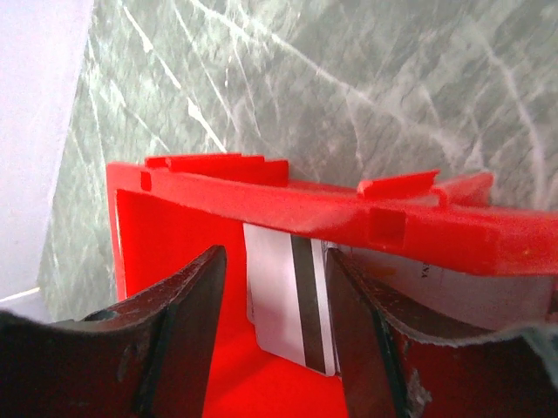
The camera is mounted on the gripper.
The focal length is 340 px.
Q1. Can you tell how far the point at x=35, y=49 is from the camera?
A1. 11.6 in

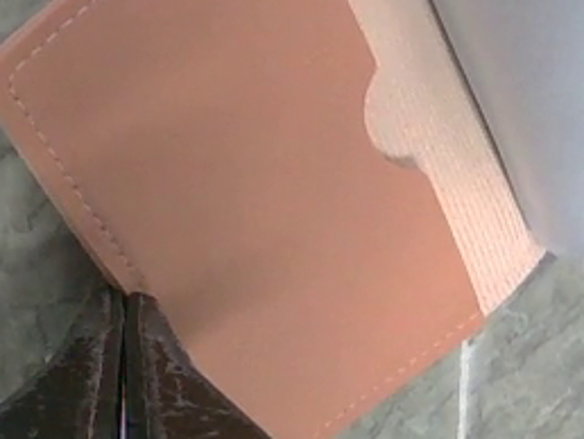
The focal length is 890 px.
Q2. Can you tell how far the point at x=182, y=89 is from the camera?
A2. 5.6 in

